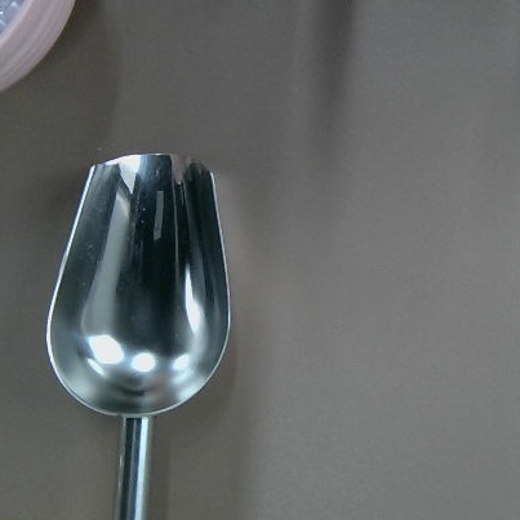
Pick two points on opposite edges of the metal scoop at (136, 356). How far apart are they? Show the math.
Real size ≈ 9.0 cm
Endpoints: (46, 334), (210, 375)
Size in the image = √((210 - 46)² + (375 - 334)²) = 169 px
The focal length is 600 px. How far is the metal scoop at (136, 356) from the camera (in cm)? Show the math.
Distance = focal length · real size / size in the image = 600 · 9.0 / 169 = 32.0 cm
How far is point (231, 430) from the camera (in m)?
0.364
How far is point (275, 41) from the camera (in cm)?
35.7
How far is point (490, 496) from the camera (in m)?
0.368
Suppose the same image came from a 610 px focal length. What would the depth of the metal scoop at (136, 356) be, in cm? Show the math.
Distance = focal length · real size / size in the image = 610 · 9.0 / 169 = 32.5 cm
